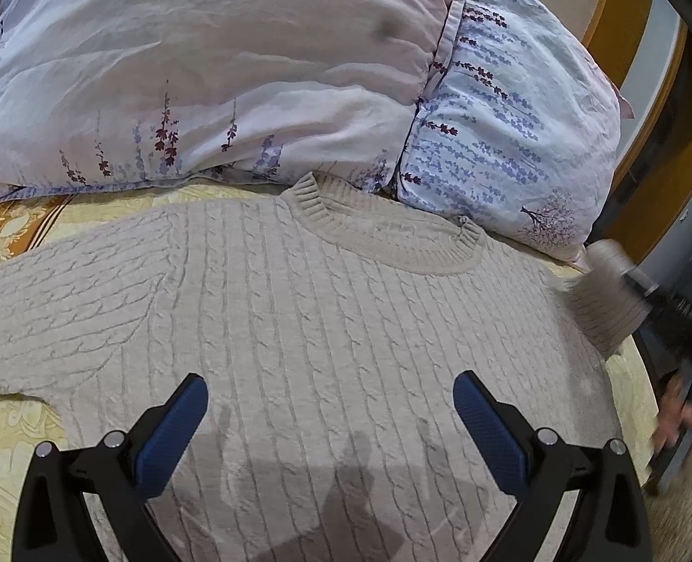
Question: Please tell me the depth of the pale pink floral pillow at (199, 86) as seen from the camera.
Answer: 171 mm

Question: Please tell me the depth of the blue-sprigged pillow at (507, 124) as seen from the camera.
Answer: 255 mm

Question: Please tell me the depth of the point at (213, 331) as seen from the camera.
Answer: 155 mm

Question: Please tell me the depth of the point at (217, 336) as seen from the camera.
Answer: 155 mm

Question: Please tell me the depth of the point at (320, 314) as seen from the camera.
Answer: 190 mm

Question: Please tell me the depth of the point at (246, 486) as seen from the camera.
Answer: 108 mm

